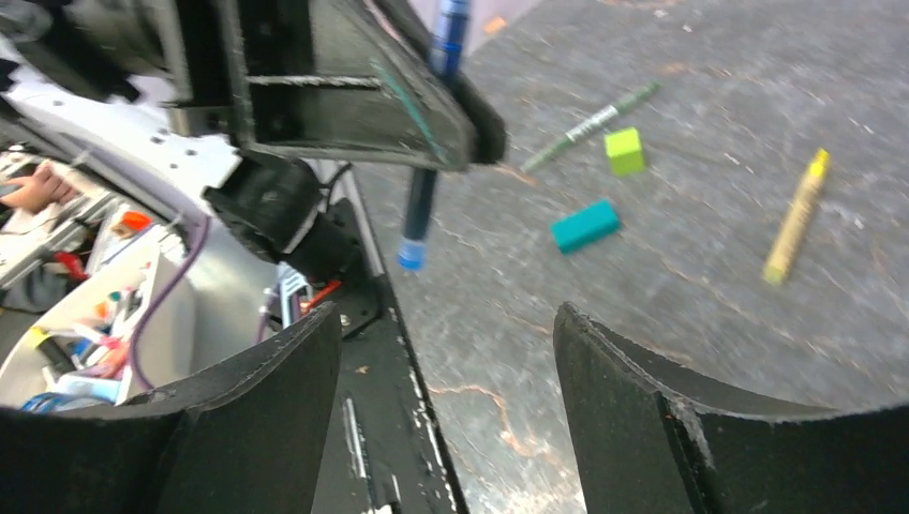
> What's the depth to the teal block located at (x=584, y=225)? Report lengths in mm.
About 361 millimeters.
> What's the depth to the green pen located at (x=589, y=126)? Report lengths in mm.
About 428 millimeters.
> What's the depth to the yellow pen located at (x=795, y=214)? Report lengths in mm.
About 290 millimeters.
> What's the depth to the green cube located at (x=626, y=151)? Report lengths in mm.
About 366 millimeters.
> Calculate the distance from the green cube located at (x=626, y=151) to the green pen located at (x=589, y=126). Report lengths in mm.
About 73 millimeters.
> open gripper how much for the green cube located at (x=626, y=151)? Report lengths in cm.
About 2.7 centimeters.
